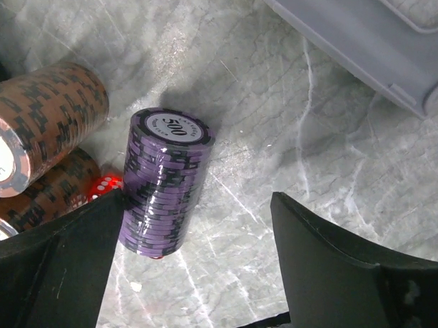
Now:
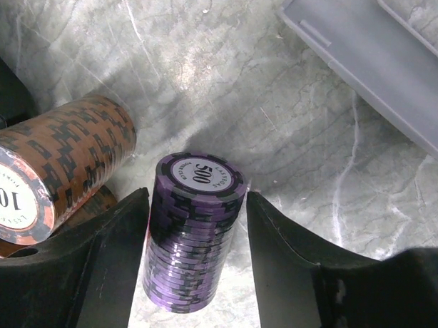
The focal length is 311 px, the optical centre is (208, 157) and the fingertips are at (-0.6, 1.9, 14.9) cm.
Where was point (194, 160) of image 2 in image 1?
[165, 115]
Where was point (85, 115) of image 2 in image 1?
[56, 77]
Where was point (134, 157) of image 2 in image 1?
[109, 121]
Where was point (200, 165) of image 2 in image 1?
[171, 119]
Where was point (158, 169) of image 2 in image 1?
[133, 124]
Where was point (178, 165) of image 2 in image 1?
[151, 119]
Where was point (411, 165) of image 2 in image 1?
[362, 104]
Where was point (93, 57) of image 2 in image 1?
[59, 24]
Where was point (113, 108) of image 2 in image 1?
[82, 72]
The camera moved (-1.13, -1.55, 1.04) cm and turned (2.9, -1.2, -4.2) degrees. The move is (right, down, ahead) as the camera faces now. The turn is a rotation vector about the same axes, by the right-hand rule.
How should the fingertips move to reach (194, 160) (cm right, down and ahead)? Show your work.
Same point in image 1: (165, 115)
Lens distortion: small
With the camera's turn undone = (165, 115) rotated by (-2.9, 1.2, 4.2) degrees = (174, 128)
Disparity in y = 128 - 160 = -32 px
Pixels from centre = 128 - 157 = -29 px
Depth = (focal length * move down - pixels from centre * move ahead) / disparity = (311 * (-1.55) - (-29) * 1.04) / (-32) = (-482.05 - (-30.16)) / (-32) = -451.89 / (-32) = 14.1 cm
Right of the camera = (x - centre x) * depth / focal length = (194 - 208) * 14.1 / 311 = -0.6 cm
Down from the camera = (y - centre y) * depth / focal length = (160 - 157) * 14.1 / 311 = 0.1 cm
Offset = (right, down, depth) - fingertips = (-0.6, 0.1, 14.1) - (-0.6, 1.9, 14.9) = (0.0, -1.8, -0.8) cm
Between the fingers? maybe
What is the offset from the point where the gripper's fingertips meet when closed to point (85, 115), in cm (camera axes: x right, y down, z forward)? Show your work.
Same point in image 1: (56, 77)
Lens distortion: small
With the camera's turn undone = (56, 77) rotated by (-2.9, 1.2, 4.2) degrees = (71, 84)
Disparity in y = 84 - 115 = -31 px
Pixels from centre = 84 - 157 = -73 px
Depth = (focal length * move down - pixels from centre * move ahead) / disparity = (311 * (-1.55) - (-73) * 1.04) / (-31) = (-482.05 - (-75.92)) / (-31) = -406.13 / (-31) = 13.1 cm
Right of the camera = (x - centre x) * depth / focal length = (85 - 208) * 13.1 / 311 = -5.2 cm
Down from the camera = (y - centre y) * depth / focal length = (115 - 157) * 13.1 / 311 = -1.8 cm
Offset = (right, down, depth) - fingertips = (-5.2, -1.8, 13.1) - (-0.6, 1.9, 14.9) = (-4.6, -3.7, -1.8) cm
Between the fingers? no
